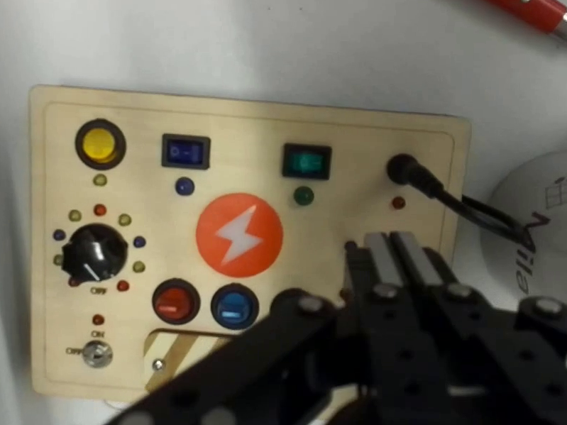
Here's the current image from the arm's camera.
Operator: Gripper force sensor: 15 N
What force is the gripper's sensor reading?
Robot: 15 N
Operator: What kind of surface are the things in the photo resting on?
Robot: They are resting on a plain white surface.
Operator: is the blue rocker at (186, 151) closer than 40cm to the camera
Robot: Yes
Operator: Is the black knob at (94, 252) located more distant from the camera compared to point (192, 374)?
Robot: Yes
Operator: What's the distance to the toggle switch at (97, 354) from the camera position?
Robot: Estimated at 25.1cm.
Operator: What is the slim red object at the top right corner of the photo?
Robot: Pen
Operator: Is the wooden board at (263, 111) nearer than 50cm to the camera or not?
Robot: Yes
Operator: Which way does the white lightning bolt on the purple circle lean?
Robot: The circle behind the white lightning bolt is orange-red, not purple.
